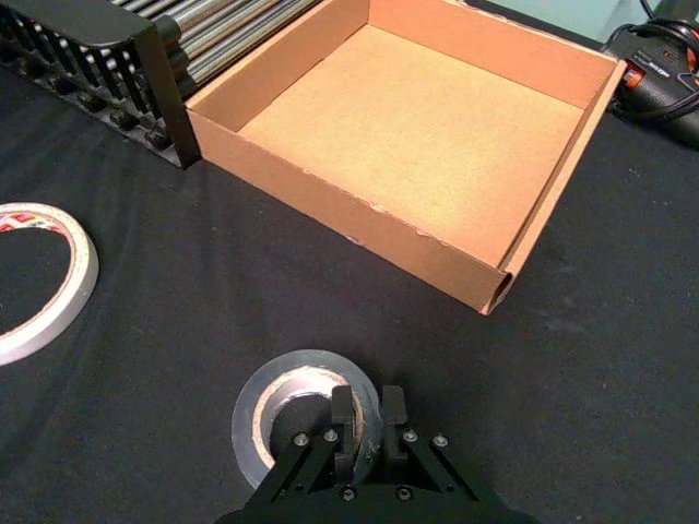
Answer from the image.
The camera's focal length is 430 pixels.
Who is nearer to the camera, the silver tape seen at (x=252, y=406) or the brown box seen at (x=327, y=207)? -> The silver tape, I think.
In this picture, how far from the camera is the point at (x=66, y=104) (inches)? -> Roughly 11.7 inches.
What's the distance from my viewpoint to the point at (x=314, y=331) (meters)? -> The camera is 0.212 meters from the point at (x=314, y=331).
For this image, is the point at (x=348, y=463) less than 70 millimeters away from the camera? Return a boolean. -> False
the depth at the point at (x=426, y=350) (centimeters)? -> I'd say 20.9 centimeters.
